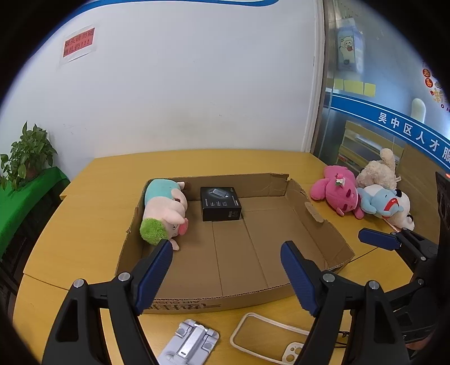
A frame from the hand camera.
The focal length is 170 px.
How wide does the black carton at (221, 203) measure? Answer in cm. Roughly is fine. 10 centimetres
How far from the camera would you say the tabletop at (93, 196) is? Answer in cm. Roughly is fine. 49 centimetres
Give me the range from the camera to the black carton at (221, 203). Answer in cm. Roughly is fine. 44 centimetres
